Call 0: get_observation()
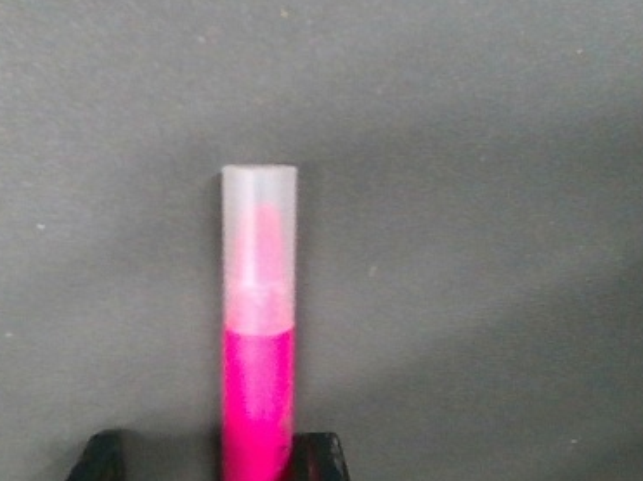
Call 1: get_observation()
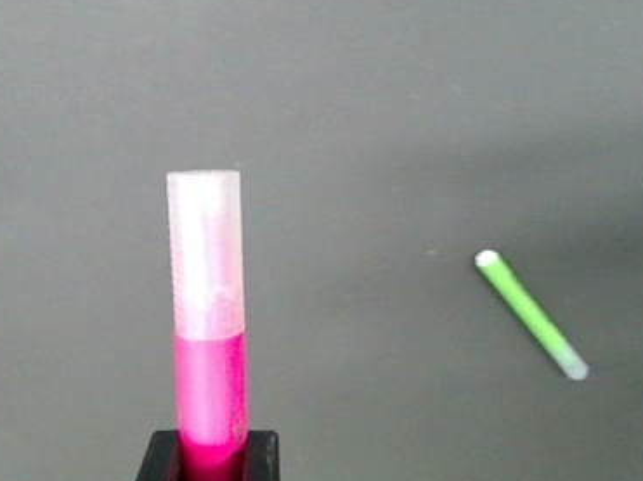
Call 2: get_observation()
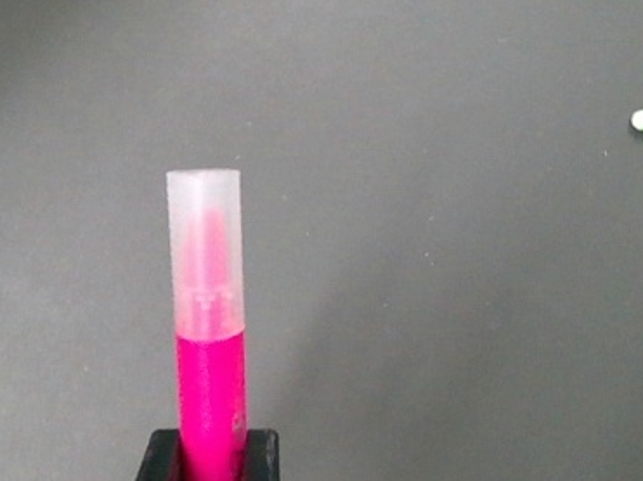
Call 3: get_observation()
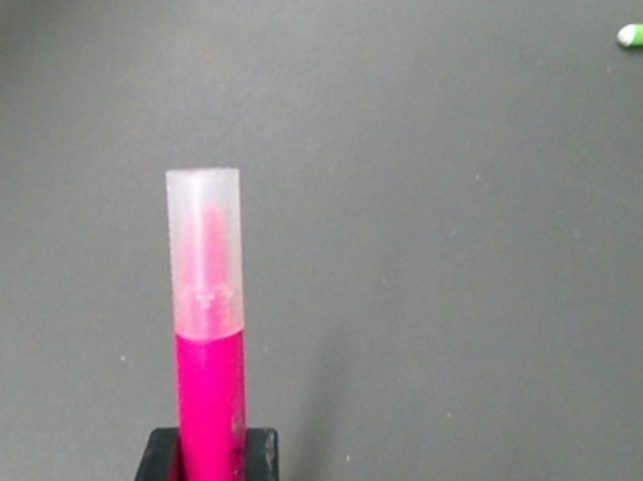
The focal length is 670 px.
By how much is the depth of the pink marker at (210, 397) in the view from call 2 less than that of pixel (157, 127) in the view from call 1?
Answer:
13.3 inches
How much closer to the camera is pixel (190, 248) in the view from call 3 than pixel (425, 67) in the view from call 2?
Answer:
15.4 inches
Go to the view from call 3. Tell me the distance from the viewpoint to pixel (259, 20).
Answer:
19.6 inches
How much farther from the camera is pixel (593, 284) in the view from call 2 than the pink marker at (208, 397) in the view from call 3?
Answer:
15.3 inches
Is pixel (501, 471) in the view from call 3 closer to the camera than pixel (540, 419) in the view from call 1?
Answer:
yes
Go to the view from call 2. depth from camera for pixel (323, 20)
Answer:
20.6 inches
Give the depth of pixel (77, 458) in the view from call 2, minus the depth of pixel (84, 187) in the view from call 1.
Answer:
-2.7 inches
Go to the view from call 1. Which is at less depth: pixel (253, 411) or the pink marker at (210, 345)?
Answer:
the pink marker at (210, 345)
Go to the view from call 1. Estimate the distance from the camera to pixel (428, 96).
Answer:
18.7 inches
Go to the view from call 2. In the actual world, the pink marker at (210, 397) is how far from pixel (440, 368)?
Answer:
14.7 inches
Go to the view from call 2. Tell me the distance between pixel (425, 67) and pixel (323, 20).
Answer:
3.5 inches
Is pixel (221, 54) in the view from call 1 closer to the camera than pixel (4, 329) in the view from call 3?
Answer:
no
